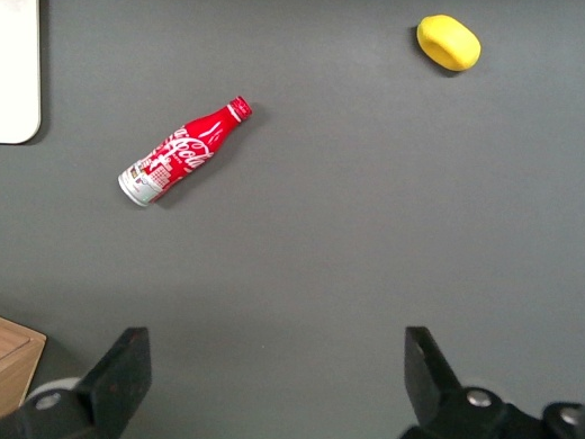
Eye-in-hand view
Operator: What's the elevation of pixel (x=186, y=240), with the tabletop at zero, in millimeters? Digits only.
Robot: 0
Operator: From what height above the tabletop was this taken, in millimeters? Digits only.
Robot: 583
